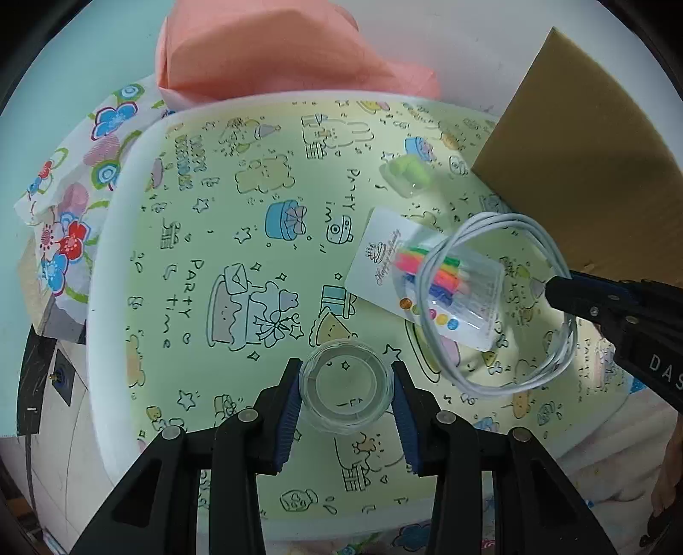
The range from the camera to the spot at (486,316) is 0.16 meters.
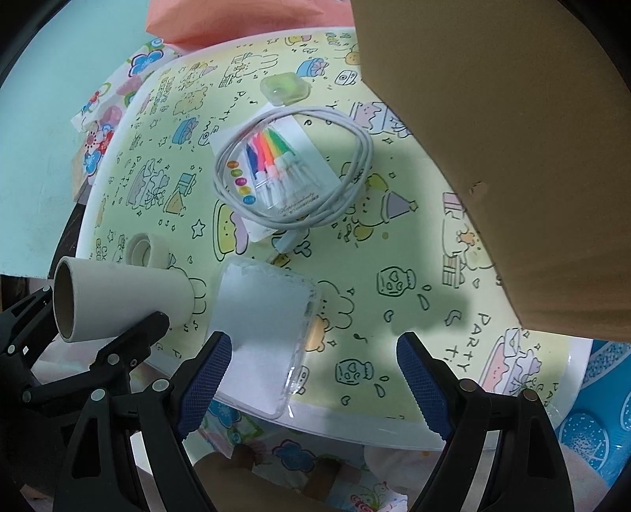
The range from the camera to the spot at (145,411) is 0.06 meters.
